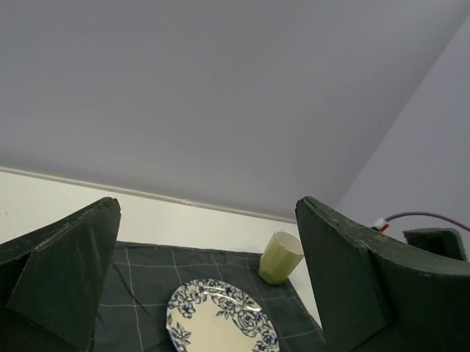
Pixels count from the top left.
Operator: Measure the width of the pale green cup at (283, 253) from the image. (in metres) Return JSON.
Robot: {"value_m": 0.074}
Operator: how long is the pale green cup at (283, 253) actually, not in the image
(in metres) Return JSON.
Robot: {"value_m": 0.126}
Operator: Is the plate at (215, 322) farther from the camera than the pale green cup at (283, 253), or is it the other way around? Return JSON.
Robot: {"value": "pale green cup"}
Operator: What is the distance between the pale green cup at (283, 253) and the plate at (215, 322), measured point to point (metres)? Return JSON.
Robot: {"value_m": 0.215}
